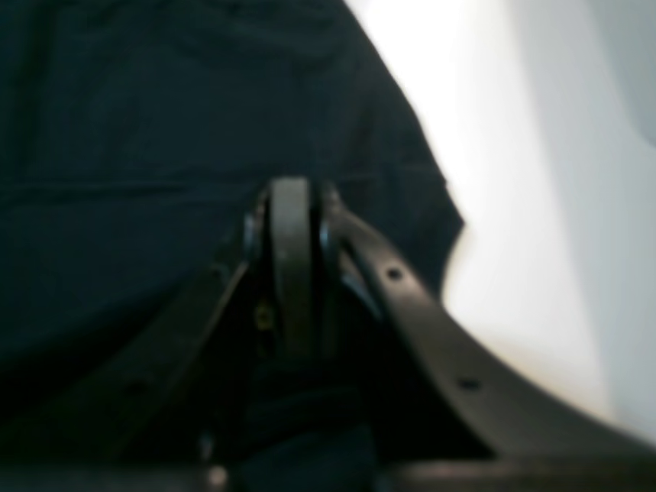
Of pixel x=631, y=301 and pixel x=486, y=18, the one farther from the camera is pixel x=486, y=18.
Of pixel x=653, y=417 and pixel x=561, y=164, the one farther from the camera is pixel x=561, y=164.
Of pixel x=515, y=277 and pixel x=189, y=30, the one farther from the camera is pixel x=189, y=30.
The straight-line distance between pixel x=653, y=417 and pixel x=189, y=30 is 13.4 inches.
In the real scene, pixel x=631, y=301 and pixel x=302, y=90 are separated by 8.7 inches, point to point.
Pixel x=561, y=164 lies at a distance from pixel x=486, y=18 of about 5.0 inches.
Seen from the camera, pixel x=302, y=90 lies at a depth of 10.2 inches.
